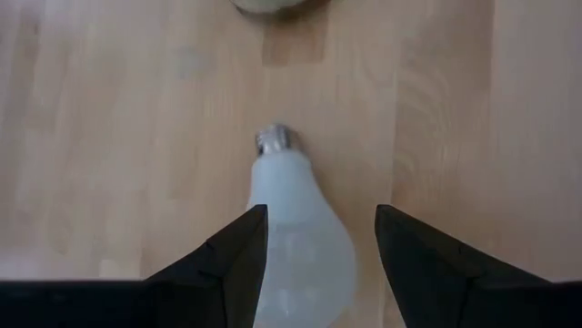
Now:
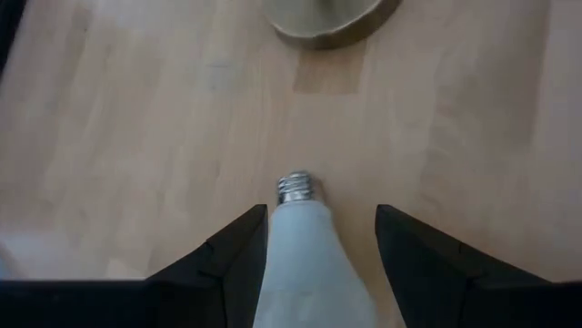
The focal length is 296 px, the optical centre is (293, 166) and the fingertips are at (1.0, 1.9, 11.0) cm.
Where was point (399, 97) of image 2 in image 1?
[365, 57]
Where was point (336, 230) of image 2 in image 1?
[317, 180]
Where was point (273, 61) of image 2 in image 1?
[238, 40]
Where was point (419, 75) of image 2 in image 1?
[382, 33]
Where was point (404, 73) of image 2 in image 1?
[367, 33]
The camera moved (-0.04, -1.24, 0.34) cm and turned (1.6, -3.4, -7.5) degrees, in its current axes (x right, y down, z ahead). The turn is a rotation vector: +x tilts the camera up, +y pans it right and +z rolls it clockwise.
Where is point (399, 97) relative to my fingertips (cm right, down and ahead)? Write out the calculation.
Match in image 1: (365, 57)
Lens distortion: small
Corrected for the turn = (365, 57) rotated by (-1.6, 3.4, 7.5) degrees = (396, 76)
Shift in y = 76 − 97 = -21 px
Pixels from centre = 76 − 166 = -90 px
Depth = (focal length × move down − pixels from centre × move ahead) / shift = (296 × (-1.24) − (-90) × 0.34) / (-21) = (-367.04 − (-30.6)) / (-21) = -336.44 / (-21) = 16.0 cm
Right of the camera = (x − centre x) × depth / focal length = (399 − 293) × 16.0 / 296 = 5.7 cm
Down from the camera = (y − centre y) × depth / focal length = (97 − 166) × 16.0 / 296 = -3.7 cm
Offset = (right, down, depth) − fingertips = (5.7, -3.7, 16.0) − (1.0, 1.9, 11.0) = (4.7, -5.6, 5.0) cm
Between the fingers? no
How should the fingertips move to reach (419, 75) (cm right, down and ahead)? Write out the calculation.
Match in image 1: (382, 33)
Lens distortion: small
Corrected for the turn = (382, 33) rotated by (-1.6, 3.4, 7.5) degrees = (417, 54)
Shift in y = 54 − 75 = -21 px
Pixels from centre = 54 − 166 = -112 px
Depth = (focal length × move down − pixels from centre × move ahead) / shift = (296 × (-1.24) − (-112) × 0.34) / (-21) = (-367.04 − (-38.08)) / (-21) = -328.96 / (-21) = 15.7 cm
Right of the camera = (x − centre x) × depth / focal length = (419 − 293) × 15.7 / 296 = 6.7 cm
Down from the camera = (y − centre y) × depth / focal length = (75 − 166) × 15.7 / 296 = -4.8 cm
Offset = (right, down, depth) − fingertips = (6.7, -4.8, 15.7) − (1.0, 1.9, 11.0) = (5.7, -6.7, 4.7) cm
Between the fingers? no
